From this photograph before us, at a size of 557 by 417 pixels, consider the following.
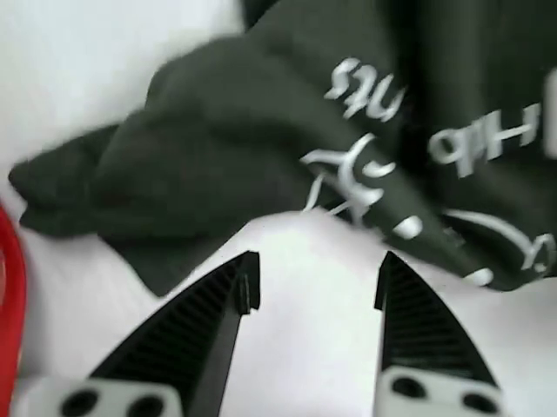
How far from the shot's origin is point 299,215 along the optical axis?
0.648 ft

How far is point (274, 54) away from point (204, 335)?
0.322 ft

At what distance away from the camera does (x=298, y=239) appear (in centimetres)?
20.2

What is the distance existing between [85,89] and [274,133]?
0.329 feet

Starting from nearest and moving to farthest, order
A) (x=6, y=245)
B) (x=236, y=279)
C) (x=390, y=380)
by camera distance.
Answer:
(x=390, y=380)
(x=236, y=279)
(x=6, y=245)

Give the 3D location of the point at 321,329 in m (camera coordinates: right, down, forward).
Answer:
(0.024, 0.067, 0.216)

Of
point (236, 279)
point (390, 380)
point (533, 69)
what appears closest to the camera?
point (390, 380)

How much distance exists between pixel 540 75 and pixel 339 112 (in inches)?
3.35

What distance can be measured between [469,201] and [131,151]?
0.443 ft

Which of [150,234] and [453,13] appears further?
[150,234]

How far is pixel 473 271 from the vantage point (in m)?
0.167

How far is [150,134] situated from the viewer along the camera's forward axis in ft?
0.479

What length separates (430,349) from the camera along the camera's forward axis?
8.6 centimetres

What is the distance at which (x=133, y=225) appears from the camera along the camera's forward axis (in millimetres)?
169

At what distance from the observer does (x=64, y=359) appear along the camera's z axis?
0.233m

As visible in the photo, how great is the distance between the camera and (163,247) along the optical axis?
204mm

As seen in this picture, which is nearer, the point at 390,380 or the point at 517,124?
the point at 390,380

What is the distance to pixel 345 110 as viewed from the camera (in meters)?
0.150

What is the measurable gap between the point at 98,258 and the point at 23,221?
0.137ft

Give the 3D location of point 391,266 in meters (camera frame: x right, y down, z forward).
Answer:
(0.035, 0.018, 0.122)

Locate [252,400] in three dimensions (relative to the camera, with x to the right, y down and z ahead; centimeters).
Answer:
(-1.5, 11.4, 23.4)

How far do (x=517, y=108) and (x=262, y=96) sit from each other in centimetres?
10.7

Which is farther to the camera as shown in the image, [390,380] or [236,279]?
[236,279]
